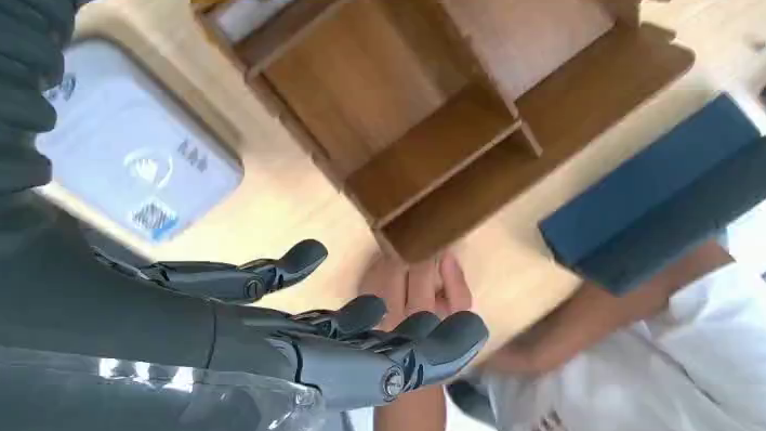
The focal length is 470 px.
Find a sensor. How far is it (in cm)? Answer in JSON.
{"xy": [133, 167], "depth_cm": 28.5}
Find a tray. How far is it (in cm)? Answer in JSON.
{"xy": [447, 96], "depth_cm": 31.9}
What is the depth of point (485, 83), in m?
0.29
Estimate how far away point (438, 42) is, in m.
0.30
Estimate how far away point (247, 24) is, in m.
0.26
